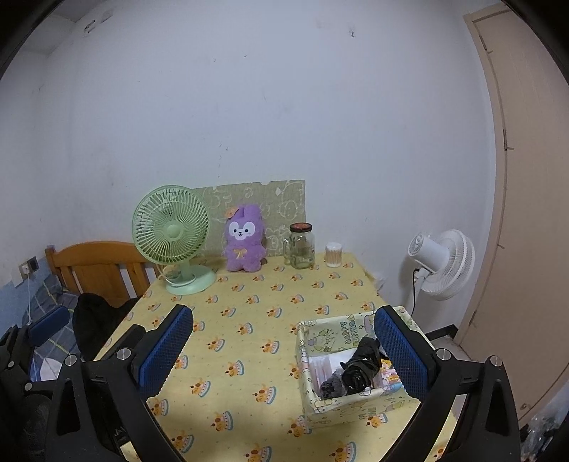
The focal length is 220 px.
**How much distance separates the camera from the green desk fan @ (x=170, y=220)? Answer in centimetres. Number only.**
48.9

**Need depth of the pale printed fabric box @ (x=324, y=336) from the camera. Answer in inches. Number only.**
13.5

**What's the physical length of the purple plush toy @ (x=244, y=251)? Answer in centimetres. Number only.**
22.3

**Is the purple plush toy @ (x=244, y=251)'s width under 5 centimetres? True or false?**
False.

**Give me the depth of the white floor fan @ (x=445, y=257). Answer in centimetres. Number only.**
65.2

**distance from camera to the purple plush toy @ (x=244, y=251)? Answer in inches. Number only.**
27.5

